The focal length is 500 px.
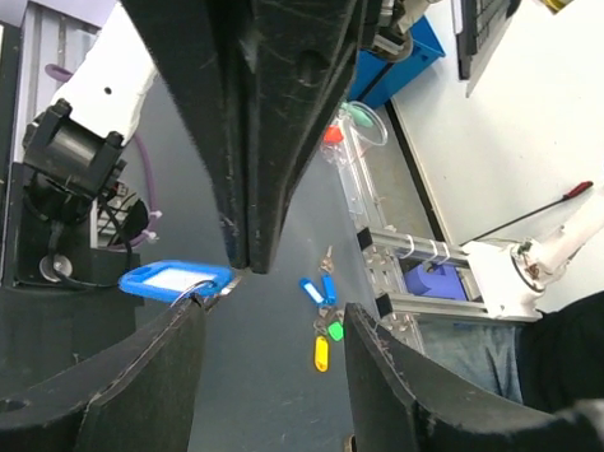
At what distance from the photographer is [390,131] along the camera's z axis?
283.5cm

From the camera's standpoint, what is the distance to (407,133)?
2813mm

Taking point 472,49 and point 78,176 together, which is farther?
point 472,49

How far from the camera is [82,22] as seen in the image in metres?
0.69

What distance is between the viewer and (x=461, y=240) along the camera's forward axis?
8.065ft

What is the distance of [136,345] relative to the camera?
0.10 m

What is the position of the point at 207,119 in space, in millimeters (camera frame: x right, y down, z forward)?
(-24, -27, 129)

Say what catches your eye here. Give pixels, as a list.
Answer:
- keyring (176,280)

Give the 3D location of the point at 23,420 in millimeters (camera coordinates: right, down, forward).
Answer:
(-36, 25, 61)

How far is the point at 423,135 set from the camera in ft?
8.93

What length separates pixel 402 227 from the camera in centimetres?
239.7

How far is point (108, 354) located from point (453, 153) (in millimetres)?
2612

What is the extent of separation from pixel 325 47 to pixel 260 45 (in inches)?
0.56

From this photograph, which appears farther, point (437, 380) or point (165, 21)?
point (165, 21)

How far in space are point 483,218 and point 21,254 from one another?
7.255ft

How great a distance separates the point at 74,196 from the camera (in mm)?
489

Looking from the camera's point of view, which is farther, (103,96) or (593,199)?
(593,199)

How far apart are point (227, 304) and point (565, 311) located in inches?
29.16
